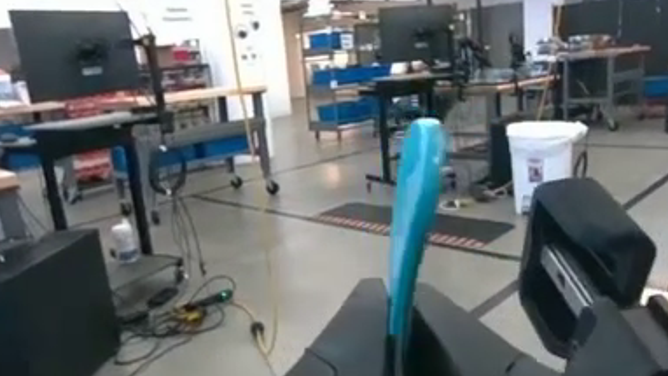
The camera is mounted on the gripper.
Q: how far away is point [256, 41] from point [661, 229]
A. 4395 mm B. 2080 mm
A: A. 4395 mm
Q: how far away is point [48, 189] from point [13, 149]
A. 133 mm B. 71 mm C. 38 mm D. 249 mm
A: D. 249 mm
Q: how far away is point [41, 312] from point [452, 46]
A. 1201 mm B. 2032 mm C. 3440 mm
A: C. 3440 mm
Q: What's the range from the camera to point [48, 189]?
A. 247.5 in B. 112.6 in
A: B. 112.6 in
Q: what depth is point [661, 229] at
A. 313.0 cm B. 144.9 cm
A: A. 313.0 cm
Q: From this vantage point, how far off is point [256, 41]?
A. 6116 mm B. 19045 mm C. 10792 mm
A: A. 6116 mm
